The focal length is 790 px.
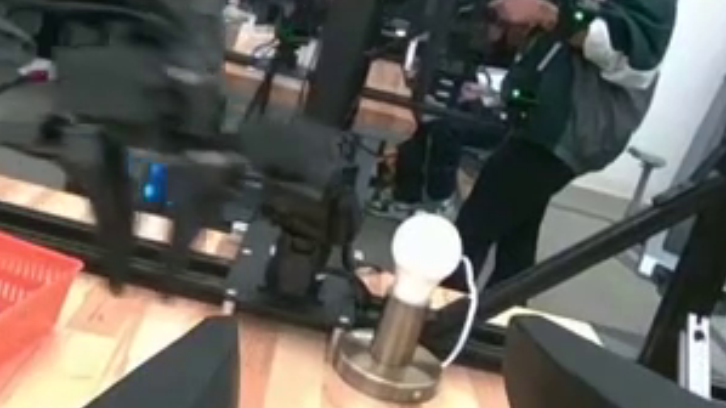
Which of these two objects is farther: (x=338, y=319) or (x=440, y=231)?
(x=338, y=319)

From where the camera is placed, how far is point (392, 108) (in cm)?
204.2

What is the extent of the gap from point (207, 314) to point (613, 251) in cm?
37.3

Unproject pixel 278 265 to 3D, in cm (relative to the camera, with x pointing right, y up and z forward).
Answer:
(-8.2, -5.9, 74.4)

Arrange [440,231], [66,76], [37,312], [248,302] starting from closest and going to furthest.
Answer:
[66,76] < [37,312] < [440,231] < [248,302]

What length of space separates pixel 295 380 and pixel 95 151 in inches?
12.02

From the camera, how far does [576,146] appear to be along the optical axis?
7.059ft

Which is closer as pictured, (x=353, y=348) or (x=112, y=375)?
(x=112, y=375)

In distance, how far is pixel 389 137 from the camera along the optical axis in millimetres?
1989

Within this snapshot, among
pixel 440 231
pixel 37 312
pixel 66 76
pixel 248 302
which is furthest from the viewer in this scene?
pixel 248 302

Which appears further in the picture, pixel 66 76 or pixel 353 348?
pixel 353 348

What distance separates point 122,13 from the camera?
38.1 centimetres

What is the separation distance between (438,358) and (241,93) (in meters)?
1.311

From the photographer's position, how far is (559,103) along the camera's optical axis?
84.02 inches

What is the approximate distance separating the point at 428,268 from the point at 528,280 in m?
0.130

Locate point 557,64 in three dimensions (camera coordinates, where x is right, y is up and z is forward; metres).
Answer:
(0.509, 0.369, 2.130)

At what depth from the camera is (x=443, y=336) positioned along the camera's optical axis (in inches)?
29.19

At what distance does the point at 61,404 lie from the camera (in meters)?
0.536

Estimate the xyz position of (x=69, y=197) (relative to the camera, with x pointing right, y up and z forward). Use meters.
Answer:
(-0.339, 0.007, 0.884)

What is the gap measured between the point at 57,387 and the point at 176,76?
11.08 inches

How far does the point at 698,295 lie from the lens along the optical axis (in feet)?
2.416

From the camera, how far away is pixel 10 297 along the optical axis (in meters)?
0.629

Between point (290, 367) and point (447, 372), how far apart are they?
159 millimetres
